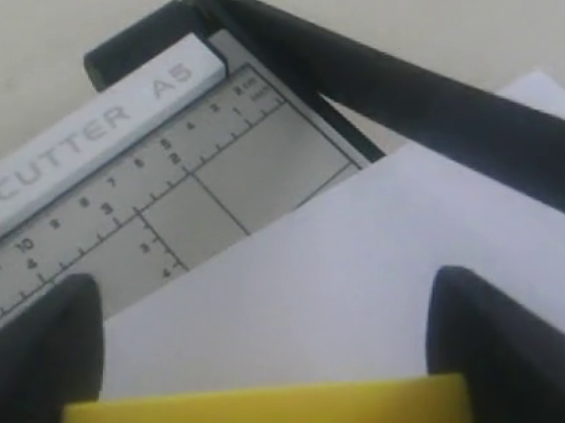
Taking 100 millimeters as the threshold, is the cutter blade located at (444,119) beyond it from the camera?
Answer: yes
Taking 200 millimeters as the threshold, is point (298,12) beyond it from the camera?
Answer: yes
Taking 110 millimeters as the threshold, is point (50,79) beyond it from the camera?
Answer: yes
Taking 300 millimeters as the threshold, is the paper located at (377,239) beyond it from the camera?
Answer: no
